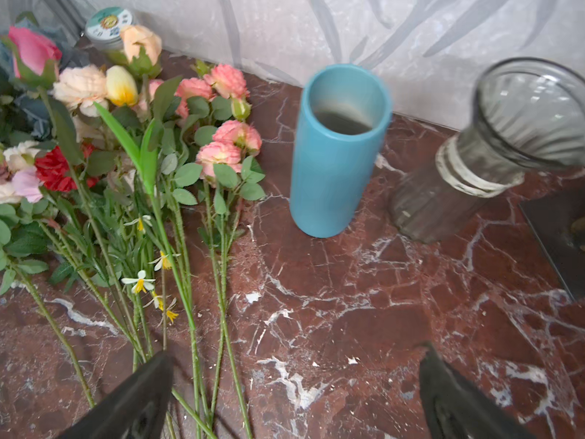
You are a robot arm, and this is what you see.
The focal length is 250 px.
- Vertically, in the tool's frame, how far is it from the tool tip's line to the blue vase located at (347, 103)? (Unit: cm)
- Estimate: 7.6 cm up.
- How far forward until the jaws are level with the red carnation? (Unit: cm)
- Looks like 23.1 cm.
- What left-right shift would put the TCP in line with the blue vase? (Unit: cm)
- My estimate is 4.7 cm to the right.
